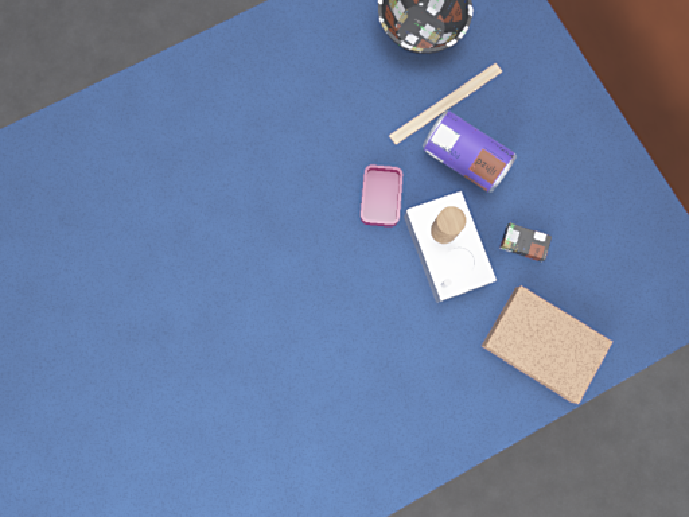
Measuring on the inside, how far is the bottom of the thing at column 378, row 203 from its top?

0.013 meters

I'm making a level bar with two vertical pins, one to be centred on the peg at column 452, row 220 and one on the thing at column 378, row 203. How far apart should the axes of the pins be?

0.104 meters

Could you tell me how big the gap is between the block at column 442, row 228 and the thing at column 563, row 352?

0.036 meters

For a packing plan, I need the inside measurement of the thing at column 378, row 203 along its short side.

0.049 meters

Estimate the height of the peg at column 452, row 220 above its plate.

0.062 meters

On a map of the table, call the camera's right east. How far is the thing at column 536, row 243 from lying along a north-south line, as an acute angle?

71°

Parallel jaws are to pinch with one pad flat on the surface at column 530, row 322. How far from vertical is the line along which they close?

0°

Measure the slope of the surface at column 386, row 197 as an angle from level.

0°

